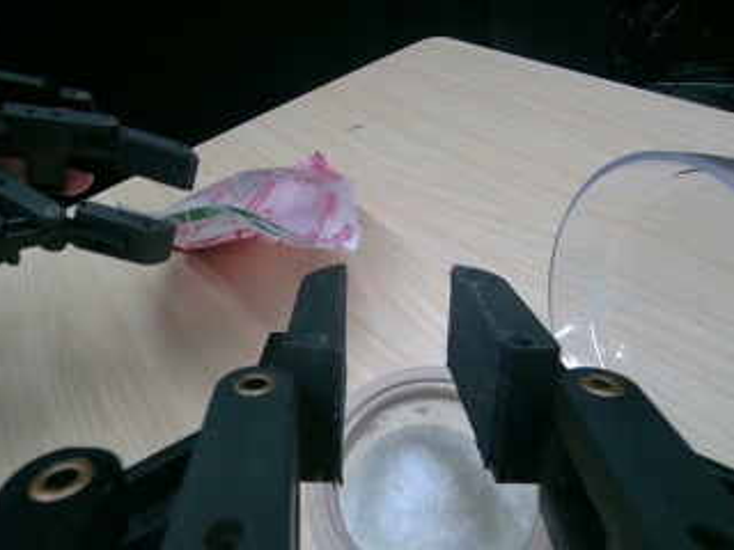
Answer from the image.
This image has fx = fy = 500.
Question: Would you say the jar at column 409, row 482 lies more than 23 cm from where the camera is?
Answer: No

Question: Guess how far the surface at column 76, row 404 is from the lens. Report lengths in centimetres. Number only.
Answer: 30.2

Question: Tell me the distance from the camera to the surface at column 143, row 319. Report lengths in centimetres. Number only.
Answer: 34.6

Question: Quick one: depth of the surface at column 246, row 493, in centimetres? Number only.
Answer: 5.0

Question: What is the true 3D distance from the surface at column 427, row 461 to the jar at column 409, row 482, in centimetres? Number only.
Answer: 1.0

